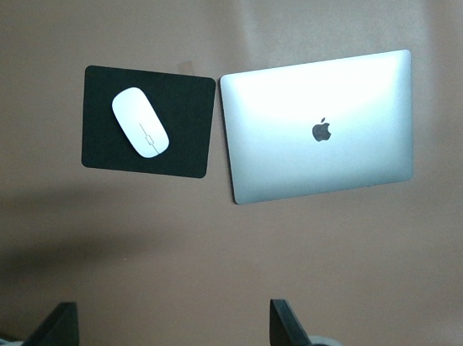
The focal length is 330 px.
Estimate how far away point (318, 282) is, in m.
0.58
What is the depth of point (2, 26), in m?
0.49
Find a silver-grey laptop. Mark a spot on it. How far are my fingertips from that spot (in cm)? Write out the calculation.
Where the fingertips would meet: pixel (175, 308), depth ≈ 16.4 cm
Silver-grey laptop: pixel (325, 126), depth ≈ 52.5 cm
Forward = object depth - fingertip depth = 52.5 - 16.4 = 36.1 cm
Right of the fingertips ≈ 21.9 cm
Down from the fingertips ≈ -15.7 cm
Distance = √(forward² + right² + down²) = √(36.1² + 21.9² + (-15.7)²) = 45.0 cm
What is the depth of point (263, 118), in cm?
52.0
